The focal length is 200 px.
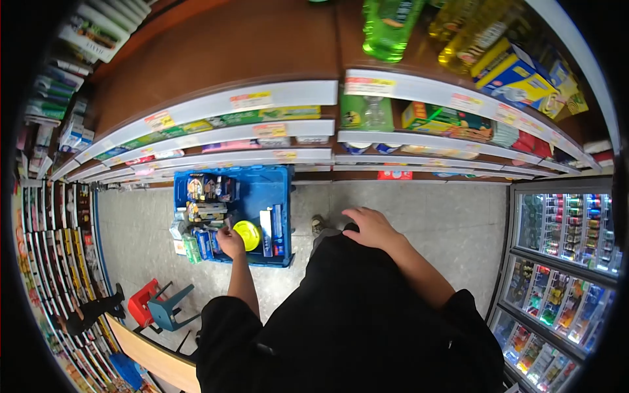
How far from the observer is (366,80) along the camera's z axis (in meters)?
0.22

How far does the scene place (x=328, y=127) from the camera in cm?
39.4

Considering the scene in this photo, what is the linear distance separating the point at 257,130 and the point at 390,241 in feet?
1.28

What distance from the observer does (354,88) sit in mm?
232

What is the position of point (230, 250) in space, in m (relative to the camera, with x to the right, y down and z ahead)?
(-0.317, 0.173, 0.630)

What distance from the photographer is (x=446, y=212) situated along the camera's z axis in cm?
156.8

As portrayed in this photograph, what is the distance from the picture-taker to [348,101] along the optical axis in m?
0.45

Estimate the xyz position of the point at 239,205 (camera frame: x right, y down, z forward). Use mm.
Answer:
(-474, 33, 1090)

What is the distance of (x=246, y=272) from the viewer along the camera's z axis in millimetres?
582

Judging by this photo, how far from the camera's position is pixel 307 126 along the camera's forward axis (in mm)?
395

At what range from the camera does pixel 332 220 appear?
1.64 m

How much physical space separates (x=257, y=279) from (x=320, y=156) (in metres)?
1.30

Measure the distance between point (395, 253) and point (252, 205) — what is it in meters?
0.86

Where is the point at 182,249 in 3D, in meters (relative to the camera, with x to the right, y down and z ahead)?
(-0.658, 0.230, 0.760)

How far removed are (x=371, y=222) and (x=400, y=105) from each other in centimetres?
31.4

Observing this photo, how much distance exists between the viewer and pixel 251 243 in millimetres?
859
